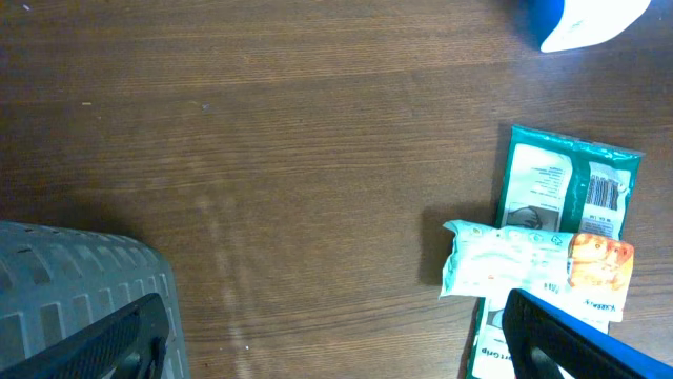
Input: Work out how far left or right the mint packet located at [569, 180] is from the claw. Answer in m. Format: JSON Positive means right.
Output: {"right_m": 0.244}
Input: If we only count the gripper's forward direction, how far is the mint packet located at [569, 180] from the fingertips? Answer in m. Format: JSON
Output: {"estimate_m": 0.254}
